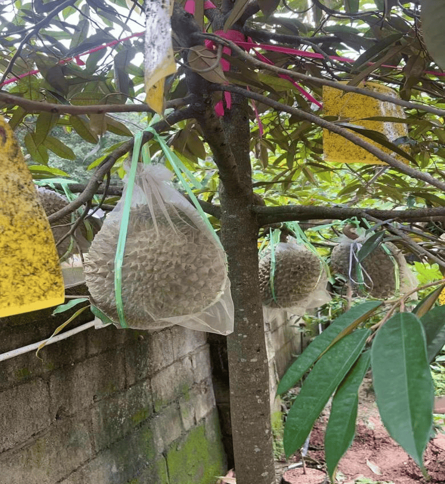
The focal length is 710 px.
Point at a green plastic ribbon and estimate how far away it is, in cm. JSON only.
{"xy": [124, 231], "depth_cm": 122.5}
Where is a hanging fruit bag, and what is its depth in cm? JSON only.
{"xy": [158, 257], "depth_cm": 126.4}
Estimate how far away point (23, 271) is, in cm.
96.0
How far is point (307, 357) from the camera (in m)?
1.002
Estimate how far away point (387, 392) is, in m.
0.852
